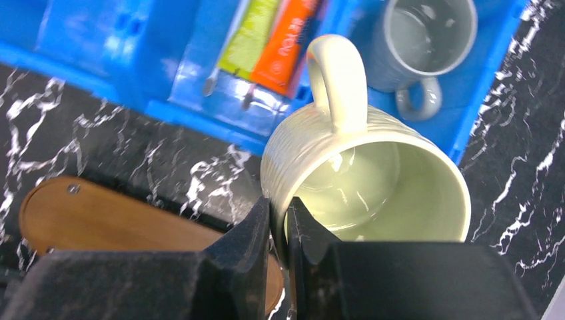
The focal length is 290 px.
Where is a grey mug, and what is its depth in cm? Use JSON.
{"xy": [424, 33], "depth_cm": 33.9}
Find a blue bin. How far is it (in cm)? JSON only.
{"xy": [132, 49], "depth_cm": 22.6}
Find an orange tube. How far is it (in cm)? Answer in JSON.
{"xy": [273, 70], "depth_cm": 32.9}
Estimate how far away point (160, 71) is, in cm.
28.7
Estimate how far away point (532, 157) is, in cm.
38.8
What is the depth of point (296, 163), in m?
0.13
